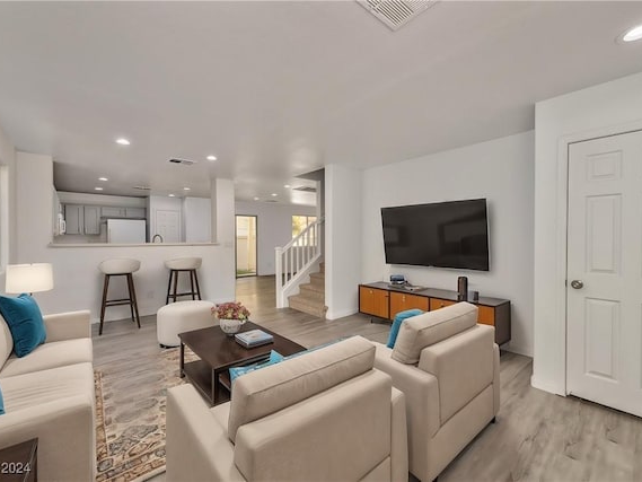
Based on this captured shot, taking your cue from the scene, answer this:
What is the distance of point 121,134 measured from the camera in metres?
3.42

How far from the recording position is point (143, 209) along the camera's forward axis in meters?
8.30

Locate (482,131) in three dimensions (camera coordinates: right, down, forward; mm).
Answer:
(1736, -1176, 3332)

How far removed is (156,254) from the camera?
530 centimetres

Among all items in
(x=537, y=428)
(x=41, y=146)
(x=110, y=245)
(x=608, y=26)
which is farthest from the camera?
(x=110, y=245)

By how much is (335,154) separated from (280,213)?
6.13 meters

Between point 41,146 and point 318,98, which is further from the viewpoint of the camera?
point 41,146

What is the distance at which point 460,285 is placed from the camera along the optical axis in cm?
353

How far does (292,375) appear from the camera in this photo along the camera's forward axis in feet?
3.83

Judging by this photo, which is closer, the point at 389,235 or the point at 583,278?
the point at 583,278

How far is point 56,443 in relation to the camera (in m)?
1.30

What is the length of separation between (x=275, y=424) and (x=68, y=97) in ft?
9.61

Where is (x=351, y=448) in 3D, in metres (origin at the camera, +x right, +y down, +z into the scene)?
(0.12, 0.80, 1.20)

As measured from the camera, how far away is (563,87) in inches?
91.8

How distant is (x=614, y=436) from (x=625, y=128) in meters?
2.09

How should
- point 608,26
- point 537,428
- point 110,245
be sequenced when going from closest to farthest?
1. point 608,26
2. point 537,428
3. point 110,245

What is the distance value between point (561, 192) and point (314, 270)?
4.25 m

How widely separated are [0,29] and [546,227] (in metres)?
3.83

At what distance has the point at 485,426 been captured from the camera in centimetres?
203

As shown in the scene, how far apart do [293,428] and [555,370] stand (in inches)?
99.9

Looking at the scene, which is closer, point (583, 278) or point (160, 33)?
point (160, 33)

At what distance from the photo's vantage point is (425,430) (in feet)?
4.96

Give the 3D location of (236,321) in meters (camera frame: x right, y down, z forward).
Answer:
(-0.72, 0.69, 2.71)
